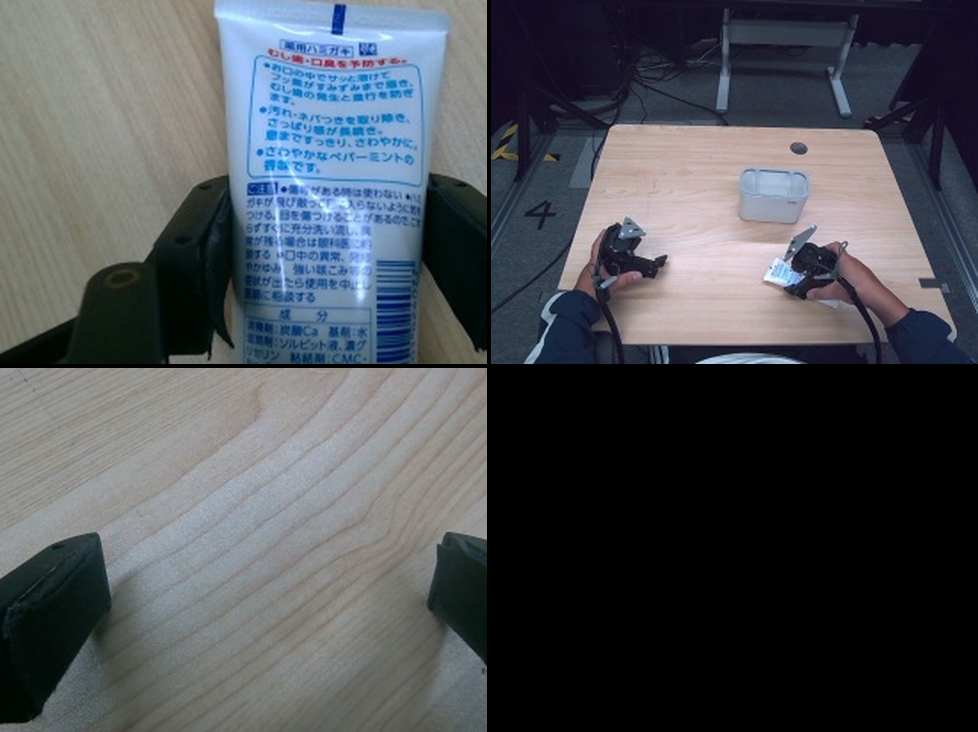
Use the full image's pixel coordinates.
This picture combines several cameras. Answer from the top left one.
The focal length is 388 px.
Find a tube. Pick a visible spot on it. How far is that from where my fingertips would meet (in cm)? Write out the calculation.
Where the fingertips would meet: pixel (328, 197), depth ≈ 11.2 cm
Tube: pixel (331, 141), depth ≈ 8.0 cm
Ahead = object depth − fingertip depth = 8.0 − 11.2 = -3.2 cm
Right of the fingertips ≈ -0.2 cm
Down from the fingertips ≈ -1.4 cm
Total distance = √(ahead² + right² + down²) = √((-3.2)² + (-0.2)² + (-1.4)²) = 3.5 cm
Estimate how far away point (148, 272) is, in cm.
6.2
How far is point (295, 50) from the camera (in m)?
0.08
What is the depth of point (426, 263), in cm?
8.8
